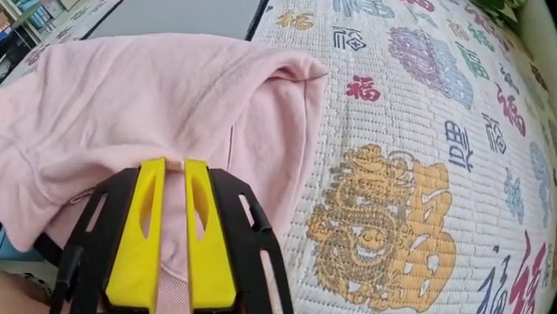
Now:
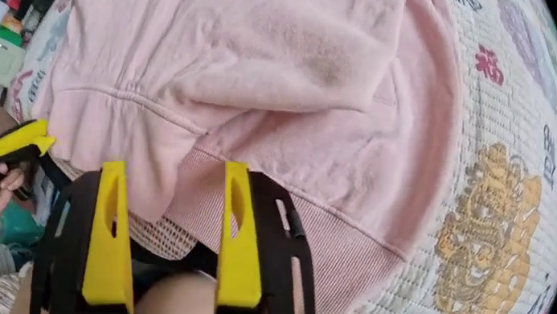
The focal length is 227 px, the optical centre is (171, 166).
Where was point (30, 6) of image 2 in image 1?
[4, 54]
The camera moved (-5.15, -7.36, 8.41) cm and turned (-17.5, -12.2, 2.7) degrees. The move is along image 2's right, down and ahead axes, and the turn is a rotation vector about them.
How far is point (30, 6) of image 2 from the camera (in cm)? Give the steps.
In image 1: (4, 54)
Lens distortion: too large to triangulate
Estimated depth ≈ 208.2 cm
